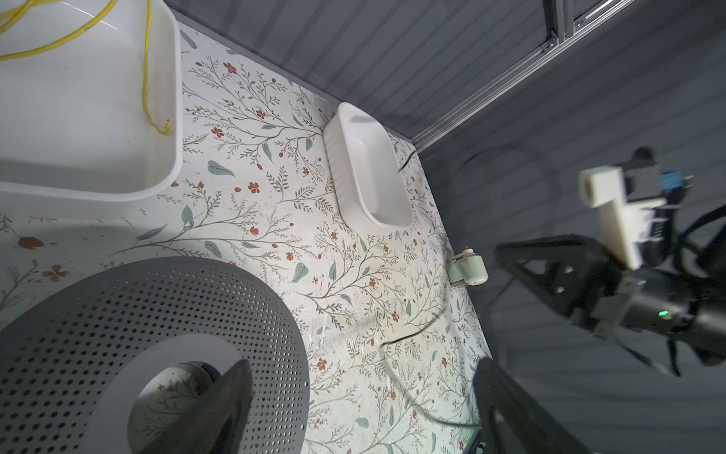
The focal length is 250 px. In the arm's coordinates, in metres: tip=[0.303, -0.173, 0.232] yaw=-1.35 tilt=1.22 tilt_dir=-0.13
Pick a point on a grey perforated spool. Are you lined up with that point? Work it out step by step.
Grey perforated spool: pixel (98, 314)
Where the gripper would land if lowered vertically: (188, 403)
Gap right in the picture ≈ -0.083 m
Gap up in the picture ≈ 0.038 m
Picture right, in the arm's axes = (cos(yaw), sin(yaw)) = (cos(-1.35), sin(-1.35)) = (0.219, -0.976)
Picture up, in the arm's axes = (-sin(yaw), cos(yaw)) = (0.976, 0.219)
Move = gap right × picture right + gap up × picture up = -0.083 × (0.219, -0.976) + 0.038 × (0.976, 0.219) = (0.019, 0.089) m
New position = tip + move = (0.303, -0.173) + (0.019, 0.089) = (0.322, -0.084) m
Distance to move = √(0.019² + 0.089²) = 0.091 m
Lined up (within 0.02 m)? 0.091 ≥ 0.02, so no
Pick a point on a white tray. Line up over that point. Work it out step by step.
White tray: pixel (78, 117)
Where the gripper would land if lowered vertically: (188, 403)
Gap right in the picture ≈ -0.167 m
Gap up in the picture ≈ 0.202 m
Picture right, in the arm's axes = (cos(yaw), sin(yaw)) = (cos(-1.35), sin(-1.35)) = (0.219, -0.976)
Picture up, in the arm's axes = (-sin(yaw), cos(yaw)) = (0.976, 0.219)
Move = gap right × picture right + gap up × picture up = -0.167 × (0.219, -0.976) + 0.202 × (0.976, 0.219) = (0.161, 0.207) m
New position = tip + move = (0.303, -0.173) + (0.161, 0.207) = (0.464, 0.034) m
Distance to move = √(0.161² + 0.207²) = 0.262 m
Already lined up (within 0.02 m)? 0.262 ≥ 0.02, so no
